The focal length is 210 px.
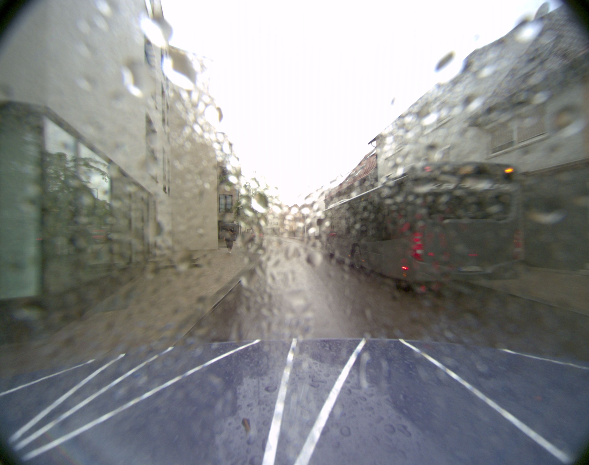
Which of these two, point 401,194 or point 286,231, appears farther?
point 286,231

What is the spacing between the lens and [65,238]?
139 inches

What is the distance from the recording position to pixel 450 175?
424 cm

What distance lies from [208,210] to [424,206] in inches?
534

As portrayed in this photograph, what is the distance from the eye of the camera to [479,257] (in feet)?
14.5

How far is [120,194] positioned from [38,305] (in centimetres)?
1194

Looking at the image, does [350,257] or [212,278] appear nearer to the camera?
[212,278]

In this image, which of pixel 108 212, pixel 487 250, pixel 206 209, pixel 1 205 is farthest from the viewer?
pixel 206 209

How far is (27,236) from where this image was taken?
2758 mm

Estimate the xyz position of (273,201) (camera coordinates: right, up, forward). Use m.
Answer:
(-1.98, 3.02, 18.71)

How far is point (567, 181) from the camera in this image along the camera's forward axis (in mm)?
6268

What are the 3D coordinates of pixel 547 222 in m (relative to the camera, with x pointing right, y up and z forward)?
(8.19, 0.40, 6.74)

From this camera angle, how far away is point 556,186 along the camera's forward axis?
6479 mm

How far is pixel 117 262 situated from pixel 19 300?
667 centimetres

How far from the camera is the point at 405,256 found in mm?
4643

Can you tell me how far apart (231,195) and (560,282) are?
26.9 meters

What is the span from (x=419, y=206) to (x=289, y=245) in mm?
18937

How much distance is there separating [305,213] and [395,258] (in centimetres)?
3920

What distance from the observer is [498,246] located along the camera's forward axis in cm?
451

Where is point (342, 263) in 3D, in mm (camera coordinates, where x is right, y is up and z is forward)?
(2295, -1409, 10163)

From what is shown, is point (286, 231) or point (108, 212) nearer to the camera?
point (108, 212)

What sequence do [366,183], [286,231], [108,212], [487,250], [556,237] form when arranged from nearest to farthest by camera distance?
[487,250], [108,212], [556,237], [366,183], [286,231]

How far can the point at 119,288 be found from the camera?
560 centimetres
